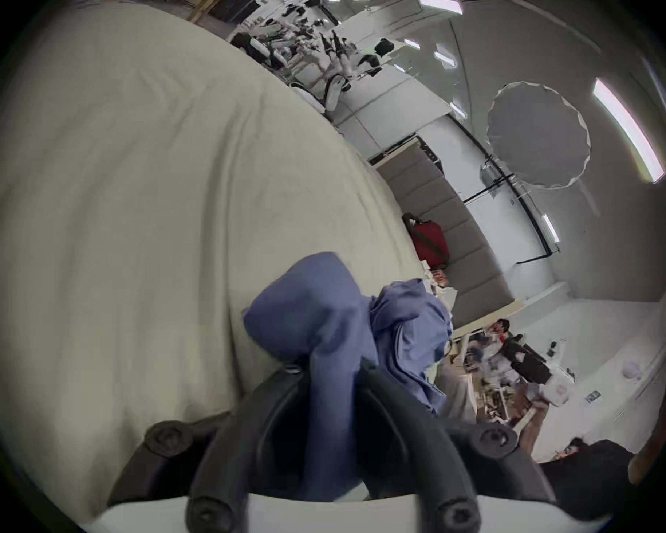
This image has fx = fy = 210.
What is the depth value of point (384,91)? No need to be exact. 251 cm
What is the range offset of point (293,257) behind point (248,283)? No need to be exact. 5 cm
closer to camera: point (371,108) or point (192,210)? point (192,210)
